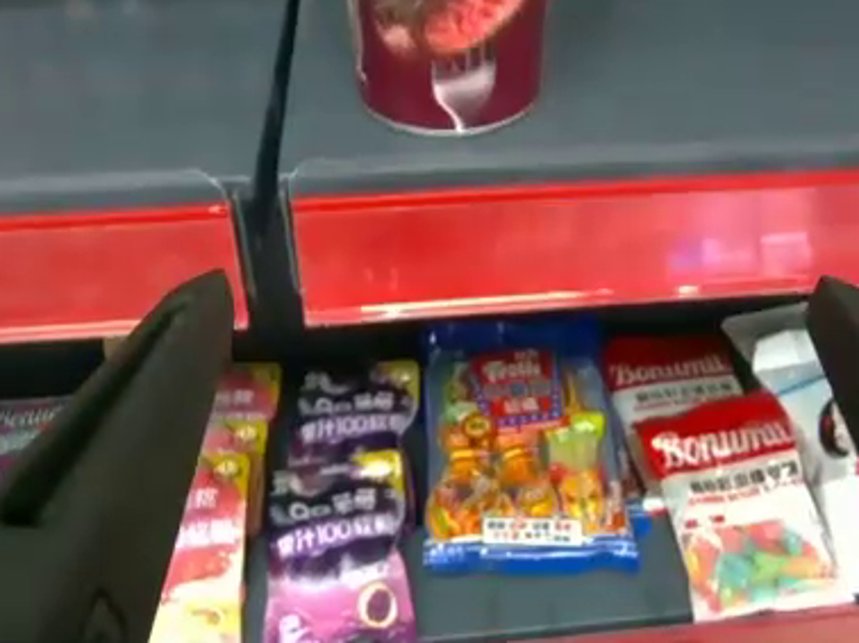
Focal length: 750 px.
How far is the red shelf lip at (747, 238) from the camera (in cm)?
24.8
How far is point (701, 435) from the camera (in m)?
0.60
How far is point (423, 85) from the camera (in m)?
0.23
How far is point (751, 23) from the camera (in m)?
0.30
